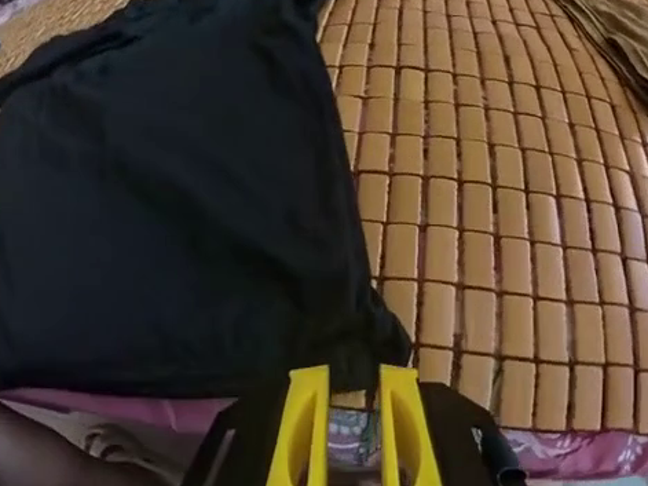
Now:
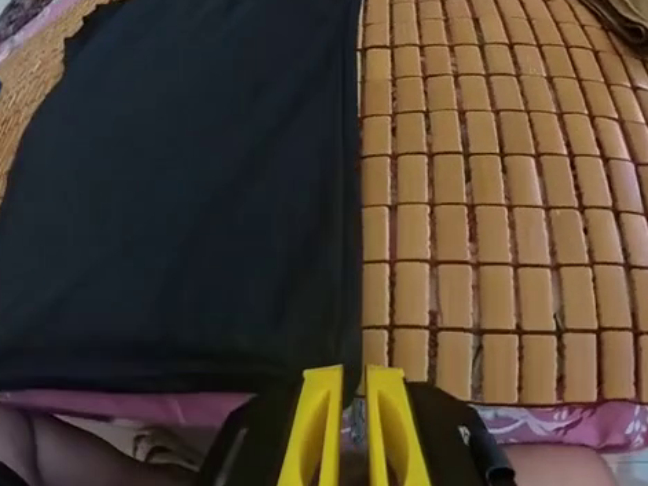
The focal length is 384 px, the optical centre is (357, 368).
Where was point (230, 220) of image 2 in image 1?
[250, 217]
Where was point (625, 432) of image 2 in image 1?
[617, 460]
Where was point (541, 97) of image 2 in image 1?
[563, 141]
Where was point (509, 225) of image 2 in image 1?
[531, 258]
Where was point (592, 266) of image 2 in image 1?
[601, 305]
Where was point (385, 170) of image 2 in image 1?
[416, 189]
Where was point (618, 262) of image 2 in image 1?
[623, 303]
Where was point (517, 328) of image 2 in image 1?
[535, 357]
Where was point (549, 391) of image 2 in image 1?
[559, 418]
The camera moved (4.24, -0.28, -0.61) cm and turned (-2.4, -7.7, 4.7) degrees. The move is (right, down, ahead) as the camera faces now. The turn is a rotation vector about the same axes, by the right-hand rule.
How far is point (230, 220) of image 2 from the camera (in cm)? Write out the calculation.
Match in image 1: (250, 217)
Lens distortion: too large to triangulate
Depth ≈ 25.6 cm
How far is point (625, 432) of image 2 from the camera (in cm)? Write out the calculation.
Match in image 1: (617, 460)
Lens distortion: too large to triangulate
Depth ≈ 21.2 cm
